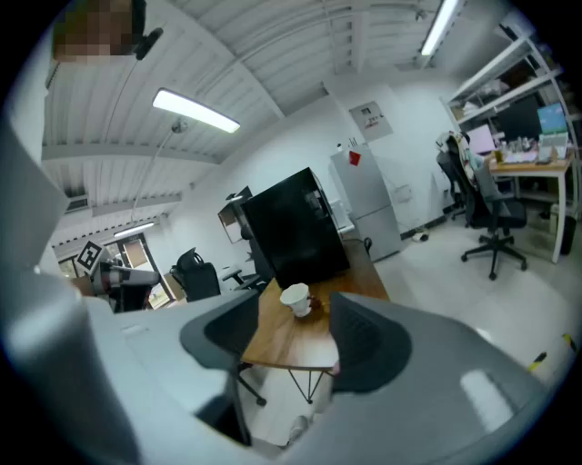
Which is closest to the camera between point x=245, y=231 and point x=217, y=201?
point x=245, y=231
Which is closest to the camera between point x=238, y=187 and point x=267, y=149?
point x=267, y=149
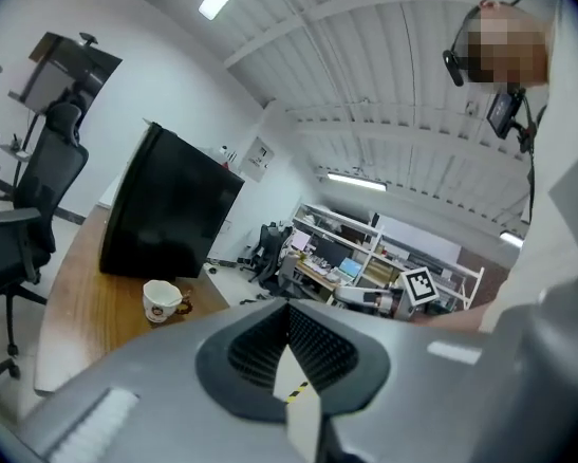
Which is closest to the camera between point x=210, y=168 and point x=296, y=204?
point x=210, y=168
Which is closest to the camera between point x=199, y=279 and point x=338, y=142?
point x=199, y=279
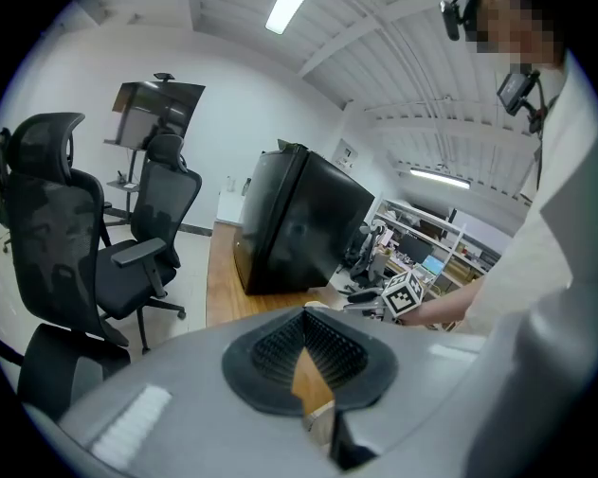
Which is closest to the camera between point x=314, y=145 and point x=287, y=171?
point x=287, y=171
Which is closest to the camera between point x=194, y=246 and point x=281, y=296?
point x=281, y=296
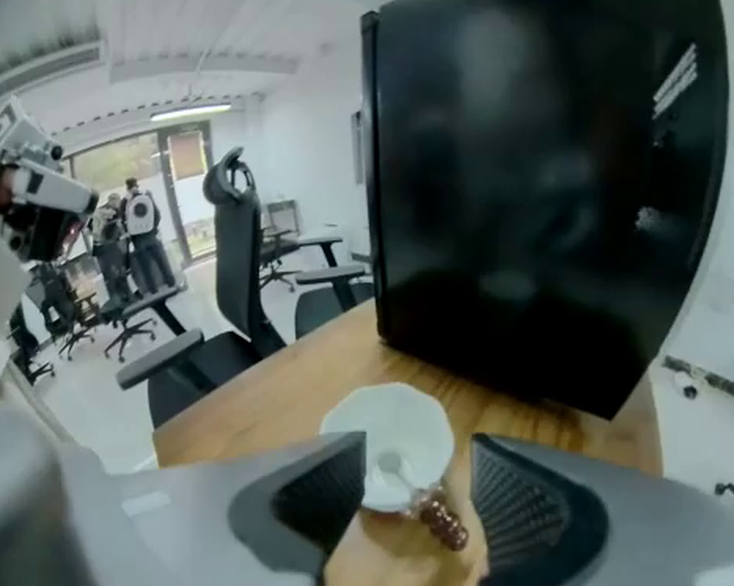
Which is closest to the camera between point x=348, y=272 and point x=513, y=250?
point x=513, y=250
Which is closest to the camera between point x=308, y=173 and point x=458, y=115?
point x=458, y=115
